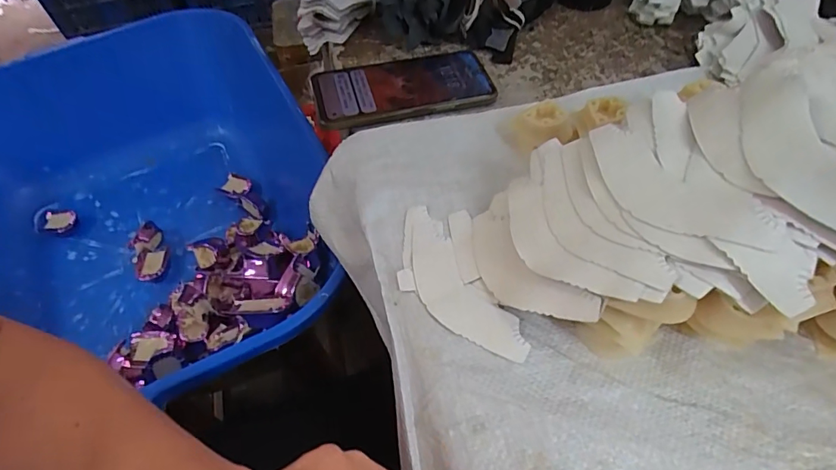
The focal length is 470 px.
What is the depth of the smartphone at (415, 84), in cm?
43.7
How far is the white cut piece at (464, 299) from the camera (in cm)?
31.3
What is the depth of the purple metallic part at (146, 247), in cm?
63.8
